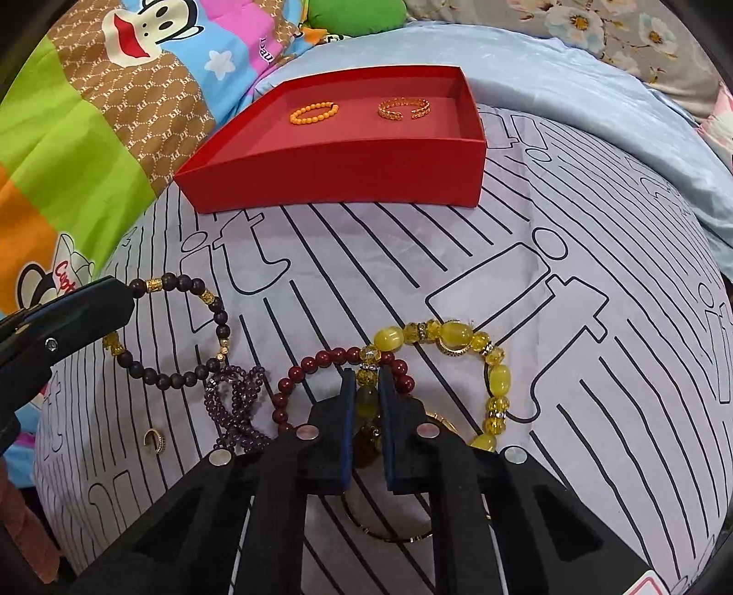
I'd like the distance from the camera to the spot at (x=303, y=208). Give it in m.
0.194
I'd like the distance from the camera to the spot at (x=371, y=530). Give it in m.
0.094
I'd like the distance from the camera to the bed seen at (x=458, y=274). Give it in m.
0.147
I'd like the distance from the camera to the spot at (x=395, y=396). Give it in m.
0.098
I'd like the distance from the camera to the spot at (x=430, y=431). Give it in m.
0.078
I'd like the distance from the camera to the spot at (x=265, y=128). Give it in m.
0.287
